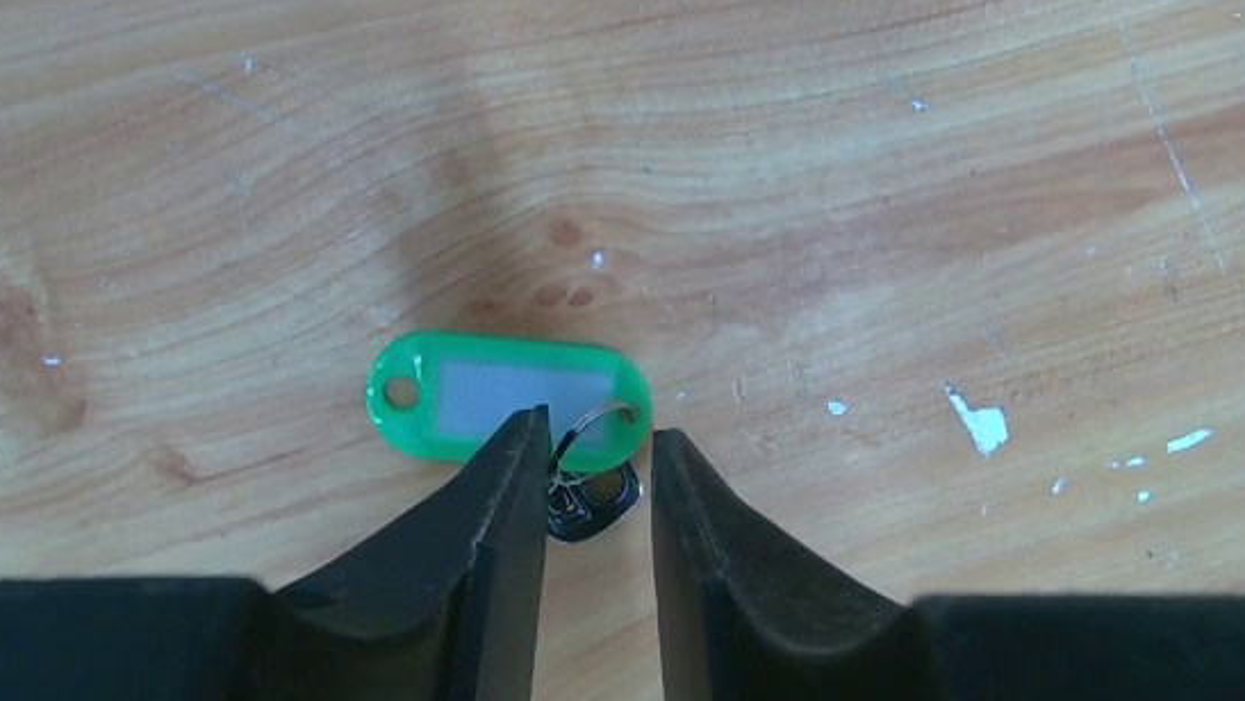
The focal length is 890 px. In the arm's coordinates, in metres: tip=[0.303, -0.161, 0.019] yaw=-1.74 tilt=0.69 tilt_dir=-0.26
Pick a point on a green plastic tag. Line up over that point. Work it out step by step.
Green plastic tag: at (444, 390)
Going straight down, the gripper lands at: (593, 438)
Offset right in the picture: about -0.026 m
Offset up in the picture: about 0.008 m
Picture right, in the arm's axes = (cos(yaw), sin(yaw)) = (cos(-1.74), sin(-1.74)) = (-0.168, -0.986)
Picture up, in the arm's axes = (-sin(yaw), cos(yaw)) = (0.986, -0.168)
Move = offset right * picture right + offset up * picture up = -0.026 * (-0.168, -0.986) + 0.008 * (0.986, -0.168) = (0.012, 0.024) m
Target = tip + move = (0.303, -0.161) + (0.012, 0.024) = (0.315, -0.137) m
Length of the move = sqrt(0.012^2 + 0.024^2) = 0.027 m
Lined up to begin with (within 0.02 m)? 0.027 >= 0.02, so no
